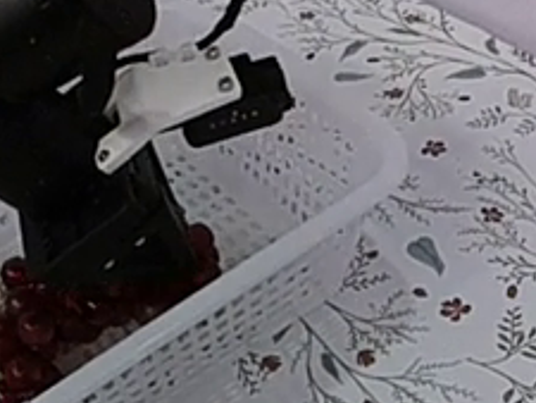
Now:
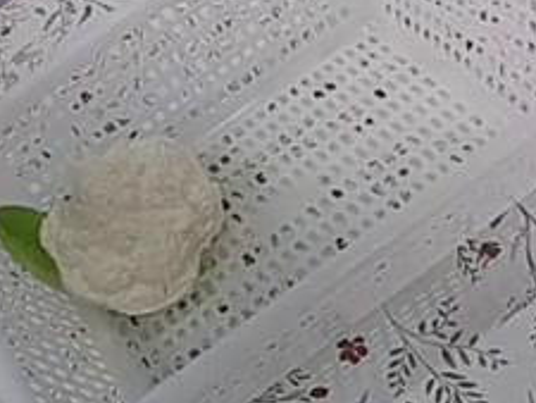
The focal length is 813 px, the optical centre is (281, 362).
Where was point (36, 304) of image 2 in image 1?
out of view
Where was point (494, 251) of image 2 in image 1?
[274, 364]
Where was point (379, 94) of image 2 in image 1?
hidden
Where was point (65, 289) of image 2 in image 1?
out of view
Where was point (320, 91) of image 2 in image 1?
hidden
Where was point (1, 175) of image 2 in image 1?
out of view
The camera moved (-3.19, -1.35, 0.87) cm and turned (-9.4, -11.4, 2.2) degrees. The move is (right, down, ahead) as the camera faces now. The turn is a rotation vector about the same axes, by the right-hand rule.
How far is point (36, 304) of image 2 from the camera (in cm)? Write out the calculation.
Same point in image 1: out of view, so can't triangulate
Estimated depth ~ 45.1 cm
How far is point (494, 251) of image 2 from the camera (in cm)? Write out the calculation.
Same point in image 1: (274, 364)
Lens distortion: too large to triangulate
Estimated depth ~ 43.0 cm
